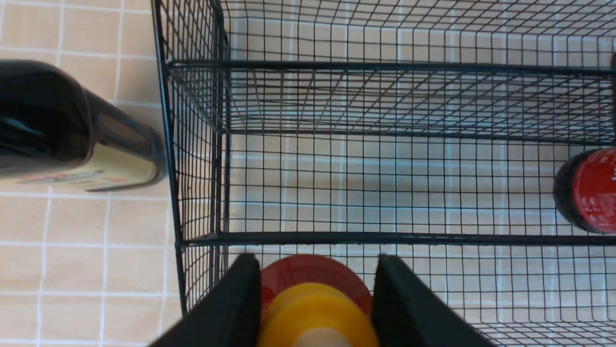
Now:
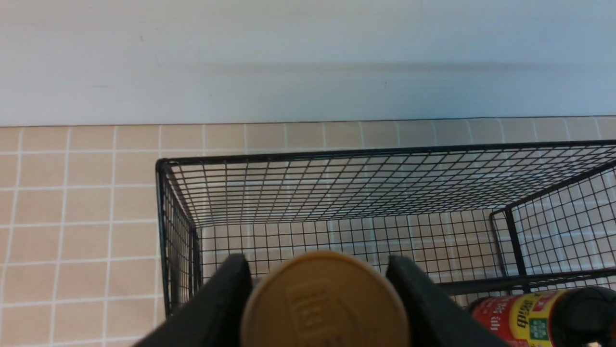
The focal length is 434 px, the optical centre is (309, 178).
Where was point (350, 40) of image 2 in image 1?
out of view
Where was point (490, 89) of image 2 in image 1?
out of view
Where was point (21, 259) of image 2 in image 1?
[15, 44]
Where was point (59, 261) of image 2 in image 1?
[59, 52]
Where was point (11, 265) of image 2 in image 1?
[4, 51]
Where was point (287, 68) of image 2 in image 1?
out of view
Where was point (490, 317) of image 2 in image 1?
[613, 167]
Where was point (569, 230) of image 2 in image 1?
out of view
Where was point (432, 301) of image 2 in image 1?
on the gripper
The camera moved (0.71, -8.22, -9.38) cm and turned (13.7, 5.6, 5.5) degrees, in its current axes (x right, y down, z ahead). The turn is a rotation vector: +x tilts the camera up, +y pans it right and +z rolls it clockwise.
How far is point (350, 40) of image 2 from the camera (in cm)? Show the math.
Match in image 1: out of view, so can't triangulate
Estimated depth ≈ 37.5 cm
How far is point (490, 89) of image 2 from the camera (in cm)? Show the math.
Match in image 1: out of view, so can't triangulate
Estimated depth ≈ 50.1 cm
